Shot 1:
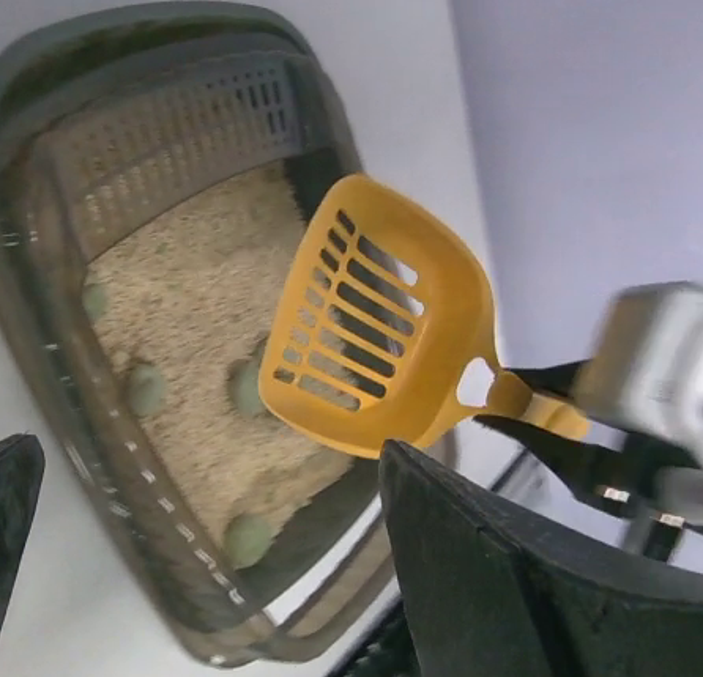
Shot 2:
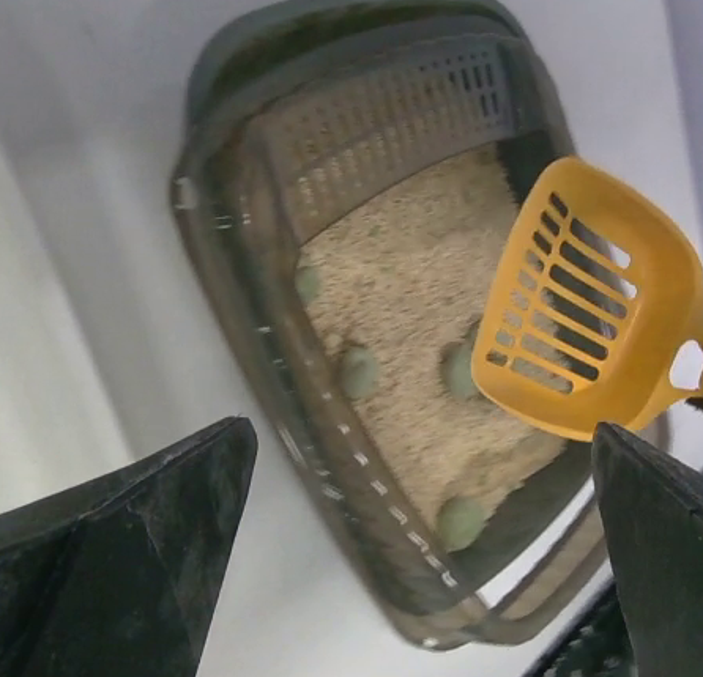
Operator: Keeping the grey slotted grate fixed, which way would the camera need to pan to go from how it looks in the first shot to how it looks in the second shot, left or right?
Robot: left
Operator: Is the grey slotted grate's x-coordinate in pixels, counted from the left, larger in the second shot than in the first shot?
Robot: yes
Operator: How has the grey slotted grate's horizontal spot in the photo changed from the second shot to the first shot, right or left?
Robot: left
